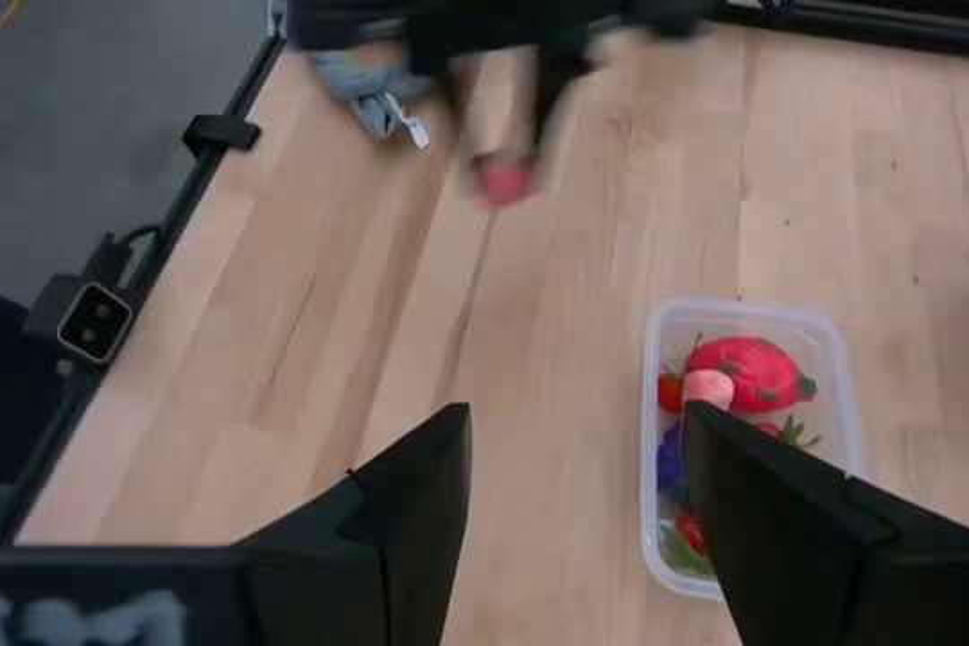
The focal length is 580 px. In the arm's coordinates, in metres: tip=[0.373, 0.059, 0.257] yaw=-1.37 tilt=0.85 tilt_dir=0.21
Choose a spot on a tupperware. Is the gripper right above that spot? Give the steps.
Tupperware: pixel (835, 404)
Where the gripper would land: (543, 570)
Offset right in the picture: about 0.172 m
Offset up in the picture: about 0.086 m
Picture right, in the arm's axes = (cos(yaw), sin(yaw)) = (cos(-1.37), sin(-1.37)) = (0.199, -0.980)
Picture up, in the arm's axes = (-sin(yaw), cos(yaw)) = (0.980, 0.199)
Move = offset right * picture right + offset up * picture up = 0.172 * (0.199, -0.980) + 0.086 * (0.980, 0.199) = (0.119, -0.151) m
Goal = tip + move = (0.373, 0.059) + (0.119, -0.151) = (0.492, -0.092) m
Distance to move = sqrt(0.119^2 + (-0.151)^2) = 0.192 m
Lined up (within 0.02 m)? 0.192 >= 0.02, so no
